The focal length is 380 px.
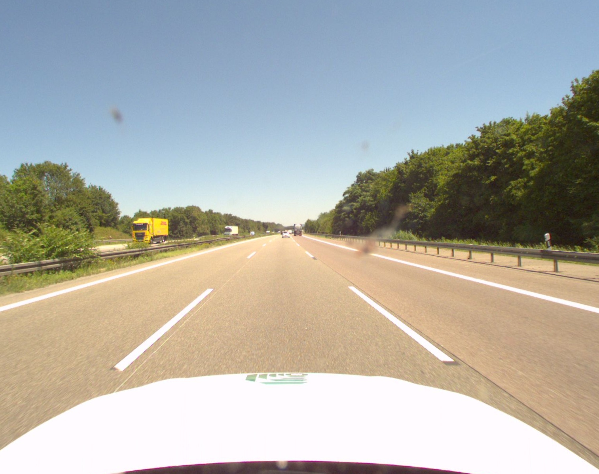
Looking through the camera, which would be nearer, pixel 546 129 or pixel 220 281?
pixel 220 281

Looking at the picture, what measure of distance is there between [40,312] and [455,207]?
4046 cm

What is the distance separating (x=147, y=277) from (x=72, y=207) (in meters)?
55.1

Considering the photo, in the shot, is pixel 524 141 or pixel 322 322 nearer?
pixel 322 322

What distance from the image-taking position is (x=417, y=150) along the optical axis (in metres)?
59.7

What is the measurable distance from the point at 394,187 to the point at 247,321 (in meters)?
57.5

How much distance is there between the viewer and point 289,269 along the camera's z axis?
1533 centimetres

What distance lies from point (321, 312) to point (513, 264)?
12.7m

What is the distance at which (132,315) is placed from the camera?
271 inches

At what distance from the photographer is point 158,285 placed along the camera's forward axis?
10.9 meters

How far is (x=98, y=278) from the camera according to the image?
42.2ft

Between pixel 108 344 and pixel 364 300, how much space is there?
17.2ft

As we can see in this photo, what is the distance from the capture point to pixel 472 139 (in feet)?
130

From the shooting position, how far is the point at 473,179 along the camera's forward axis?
38.8 meters

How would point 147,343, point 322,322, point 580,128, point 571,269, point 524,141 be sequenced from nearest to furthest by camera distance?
1. point 147,343
2. point 322,322
3. point 571,269
4. point 580,128
5. point 524,141

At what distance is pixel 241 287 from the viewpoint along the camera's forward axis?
10.4 meters

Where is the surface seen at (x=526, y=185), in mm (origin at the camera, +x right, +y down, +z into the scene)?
(17559, -3946, 31277)

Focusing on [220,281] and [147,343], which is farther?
[220,281]

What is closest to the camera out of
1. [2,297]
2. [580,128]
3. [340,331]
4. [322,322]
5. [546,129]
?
[340,331]

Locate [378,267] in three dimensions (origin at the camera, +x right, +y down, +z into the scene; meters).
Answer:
(3.14, 1.23, 15.88)

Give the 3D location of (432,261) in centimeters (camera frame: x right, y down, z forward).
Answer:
(638, 114, 1929)

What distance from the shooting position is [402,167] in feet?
197

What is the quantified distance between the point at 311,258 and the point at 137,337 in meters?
16.5
